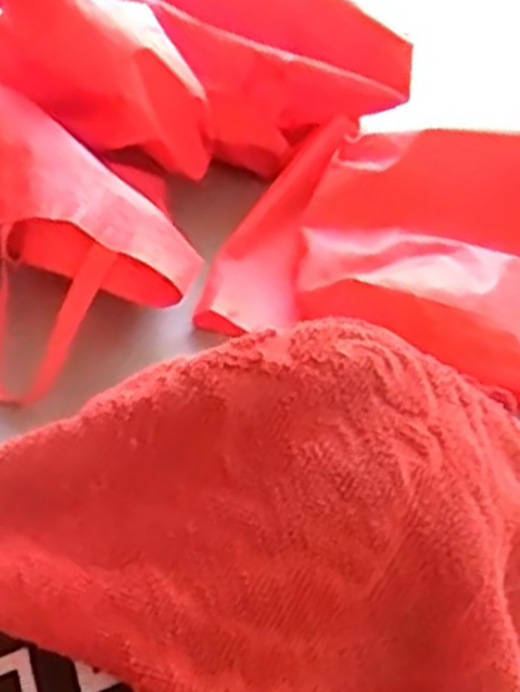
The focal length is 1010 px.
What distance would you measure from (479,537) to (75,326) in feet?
2.317

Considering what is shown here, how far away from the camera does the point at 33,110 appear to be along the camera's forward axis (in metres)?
1.056

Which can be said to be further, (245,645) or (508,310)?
(508,310)

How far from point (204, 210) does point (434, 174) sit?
0.264 meters

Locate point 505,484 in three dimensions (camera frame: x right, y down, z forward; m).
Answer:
(0.088, 0.050, 0.366)

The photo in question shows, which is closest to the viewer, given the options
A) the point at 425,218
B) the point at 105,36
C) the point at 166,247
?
the point at 166,247

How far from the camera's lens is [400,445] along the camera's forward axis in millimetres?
321

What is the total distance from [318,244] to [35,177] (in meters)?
0.308

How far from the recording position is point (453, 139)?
45.86 inches

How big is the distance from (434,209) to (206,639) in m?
0.924

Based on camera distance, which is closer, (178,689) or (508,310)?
(178,689)

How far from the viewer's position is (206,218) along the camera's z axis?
1.195 m

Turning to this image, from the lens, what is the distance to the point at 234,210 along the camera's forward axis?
1.199m

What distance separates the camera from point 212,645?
293 mm

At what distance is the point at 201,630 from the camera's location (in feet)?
0.963

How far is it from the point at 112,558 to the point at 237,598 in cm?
4.2

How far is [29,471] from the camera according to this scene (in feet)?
1.097

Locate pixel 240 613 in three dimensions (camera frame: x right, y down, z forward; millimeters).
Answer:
(-6, 80, 296)

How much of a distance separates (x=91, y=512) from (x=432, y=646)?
115 mm

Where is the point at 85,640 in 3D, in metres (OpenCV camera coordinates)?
(-0.053, 0.090, 0.301)

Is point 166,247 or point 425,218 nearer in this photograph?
point 166,247

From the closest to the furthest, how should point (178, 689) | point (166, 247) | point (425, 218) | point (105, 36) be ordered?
point (178, 689) < point (166, 247) < point (105, 36) < point (425, 218)

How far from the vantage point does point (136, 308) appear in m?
0.956
